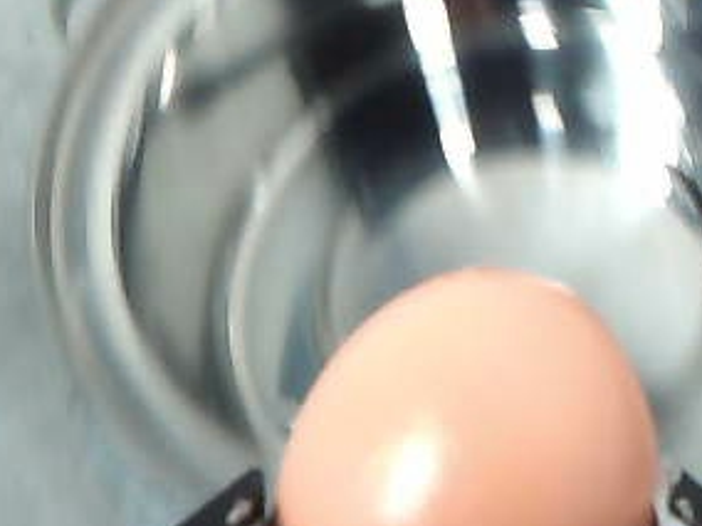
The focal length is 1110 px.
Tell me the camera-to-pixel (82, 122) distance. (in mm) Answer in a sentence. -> In this image, the depth of pixel (82, 122) is roughly 317 millimeters.
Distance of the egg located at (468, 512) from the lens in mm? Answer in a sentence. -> The distance between the lens and the egg located at (468, 512) is 105 millimeters.
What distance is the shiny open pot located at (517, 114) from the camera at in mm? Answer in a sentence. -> The shiny open pot located at (517, 114) appears at a camera distance of 395 millimeters.
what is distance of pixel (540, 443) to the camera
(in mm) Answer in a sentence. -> In this image, the depth of pixel (540, 443) is roughly 108 millimeters.
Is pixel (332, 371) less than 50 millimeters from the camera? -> No.
